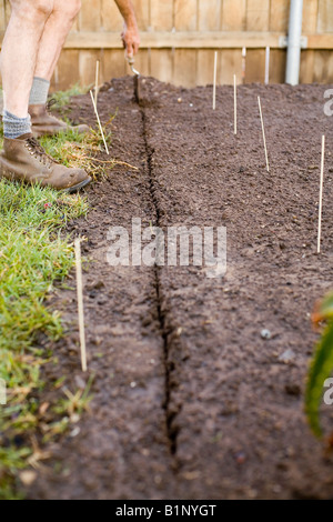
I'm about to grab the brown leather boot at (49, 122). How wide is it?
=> 0.4 feet
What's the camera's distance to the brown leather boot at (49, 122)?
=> 10.1 feet
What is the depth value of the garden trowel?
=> 11.4 feet
